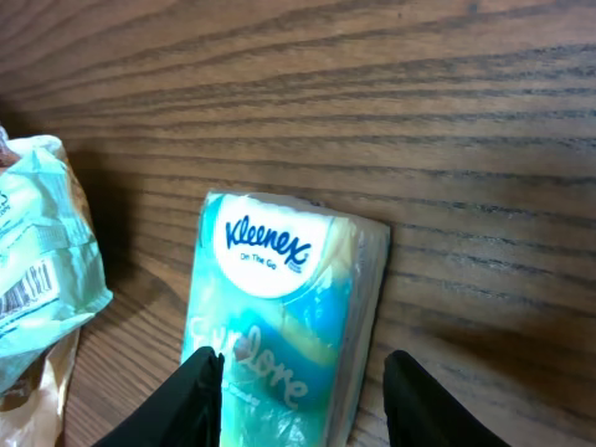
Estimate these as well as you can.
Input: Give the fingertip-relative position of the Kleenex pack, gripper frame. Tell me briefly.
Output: Go 0.8 cm to the left, 1.0 cm up and 1.4 cm forward.
